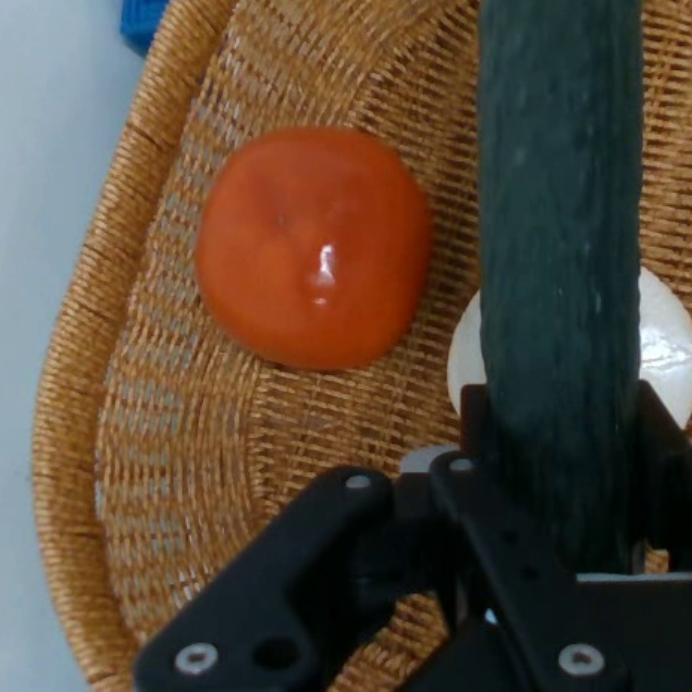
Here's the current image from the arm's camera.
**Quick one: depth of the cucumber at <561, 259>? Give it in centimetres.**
15.8

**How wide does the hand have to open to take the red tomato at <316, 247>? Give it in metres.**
0.081

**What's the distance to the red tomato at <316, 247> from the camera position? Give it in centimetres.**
29.7

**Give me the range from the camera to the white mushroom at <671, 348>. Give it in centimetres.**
27.9

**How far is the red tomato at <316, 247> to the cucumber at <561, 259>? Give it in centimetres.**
15.2

